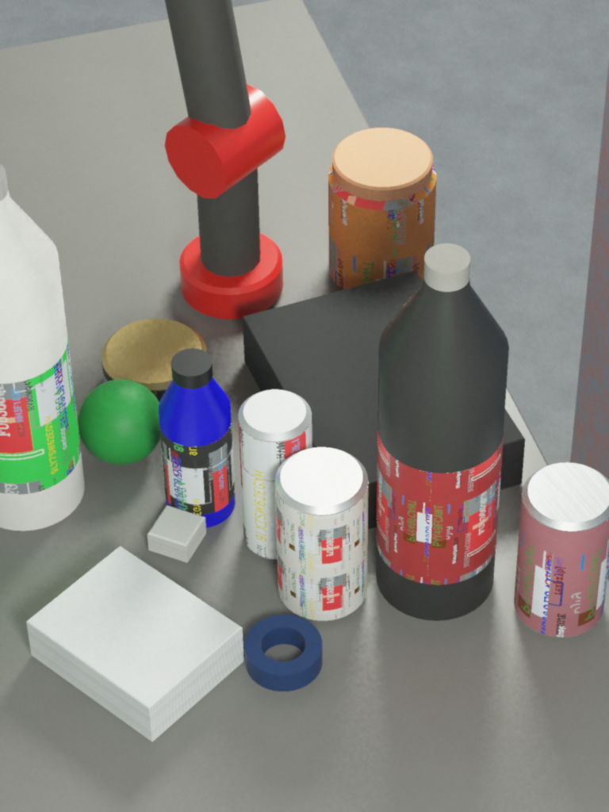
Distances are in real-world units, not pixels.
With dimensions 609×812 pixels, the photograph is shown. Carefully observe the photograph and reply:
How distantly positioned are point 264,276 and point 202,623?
1.257 feet

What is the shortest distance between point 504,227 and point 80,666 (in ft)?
6.116

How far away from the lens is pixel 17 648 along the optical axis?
1661 millimetres

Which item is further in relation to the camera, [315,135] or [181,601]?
[315,135]

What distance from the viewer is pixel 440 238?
3.344 metres

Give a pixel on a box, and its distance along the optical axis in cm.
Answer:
(135, 642), 161.2 cm

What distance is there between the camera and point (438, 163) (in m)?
3.471

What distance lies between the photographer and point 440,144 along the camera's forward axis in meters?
3.505

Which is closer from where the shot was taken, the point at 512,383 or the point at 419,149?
the point at 419,149

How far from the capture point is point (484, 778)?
5.156ft

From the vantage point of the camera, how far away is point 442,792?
5.129ft

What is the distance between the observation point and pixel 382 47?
12.104ft

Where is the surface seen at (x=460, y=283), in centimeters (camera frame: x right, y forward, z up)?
(10.2, 148.8, 8.0)

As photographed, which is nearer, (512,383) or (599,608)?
(599,608)

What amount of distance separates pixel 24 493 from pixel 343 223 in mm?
364

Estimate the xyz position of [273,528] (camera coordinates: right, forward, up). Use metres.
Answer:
(-0.023, 1.690, -0.091)

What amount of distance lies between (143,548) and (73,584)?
0.303 feet

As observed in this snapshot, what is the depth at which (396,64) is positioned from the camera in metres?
3.656

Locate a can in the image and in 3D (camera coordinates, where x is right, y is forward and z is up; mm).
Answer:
(322, 534), at (13, 1604, -90)
